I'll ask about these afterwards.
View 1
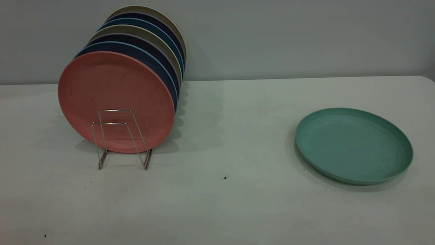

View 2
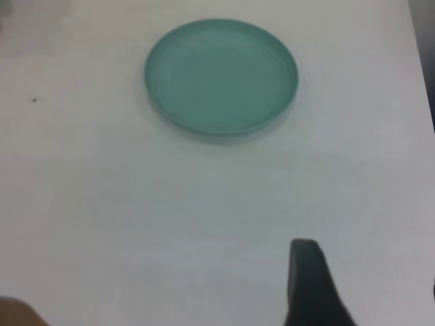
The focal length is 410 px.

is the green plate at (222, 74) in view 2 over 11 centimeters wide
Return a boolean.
true

